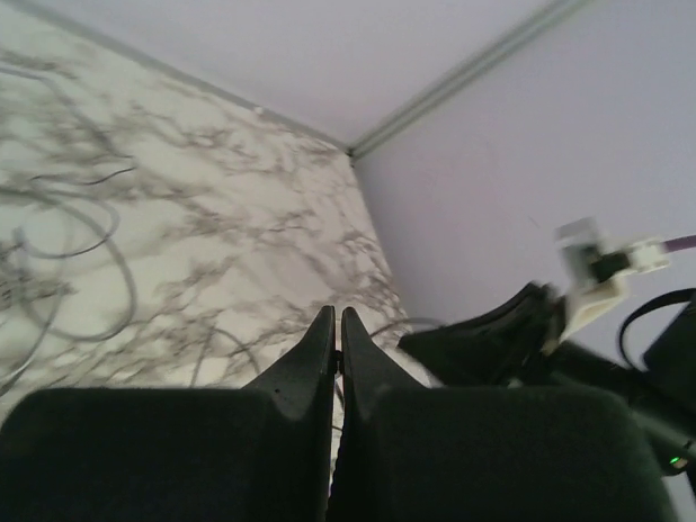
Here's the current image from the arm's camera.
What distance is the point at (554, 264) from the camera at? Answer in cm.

Around 74.4 centimeters.

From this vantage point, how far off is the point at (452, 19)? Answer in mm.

Around 725 millimeters.

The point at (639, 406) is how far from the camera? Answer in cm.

Around 28.8 centimeters.

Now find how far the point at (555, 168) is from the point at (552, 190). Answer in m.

Around 0.039 meters.

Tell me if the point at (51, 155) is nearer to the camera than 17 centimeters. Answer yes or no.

No.

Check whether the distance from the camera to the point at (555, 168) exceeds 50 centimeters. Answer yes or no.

Yes.

